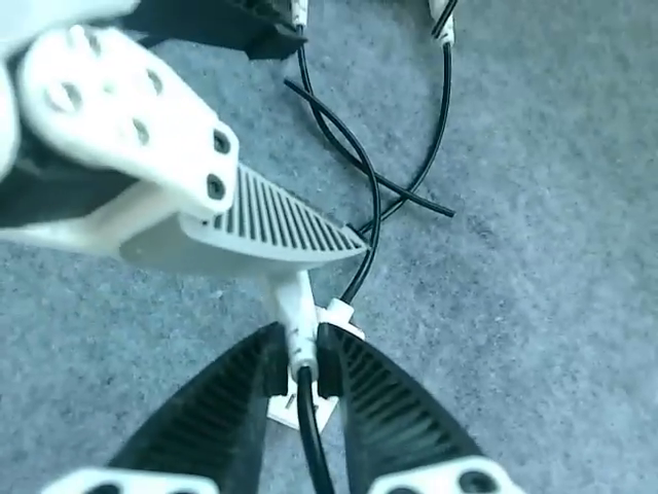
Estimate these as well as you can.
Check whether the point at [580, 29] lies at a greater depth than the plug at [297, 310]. yes
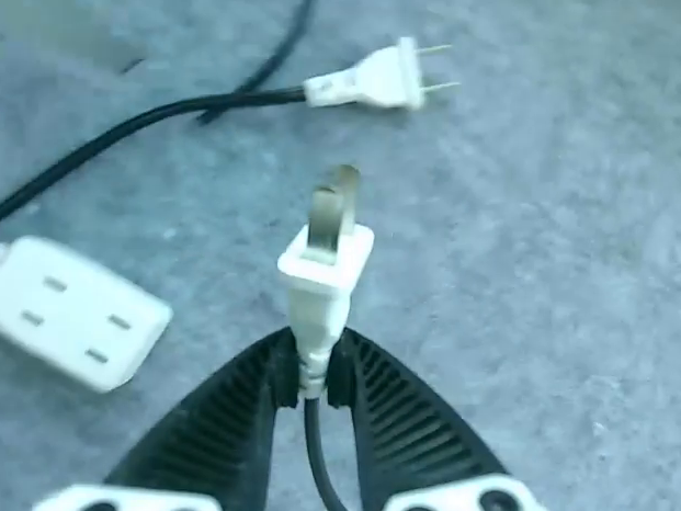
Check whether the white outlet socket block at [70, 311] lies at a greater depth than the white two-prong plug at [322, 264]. yes
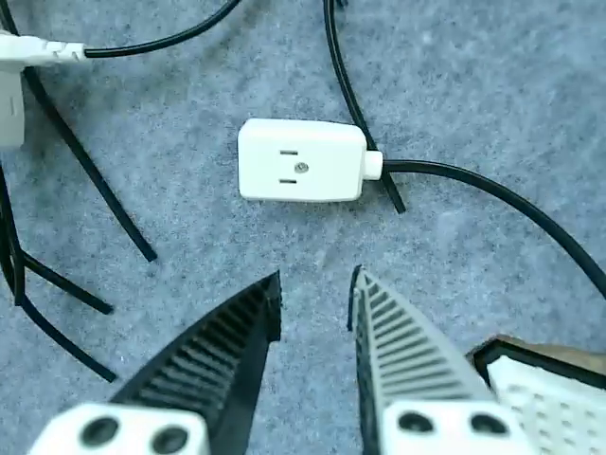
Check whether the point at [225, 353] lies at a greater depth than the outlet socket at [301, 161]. no
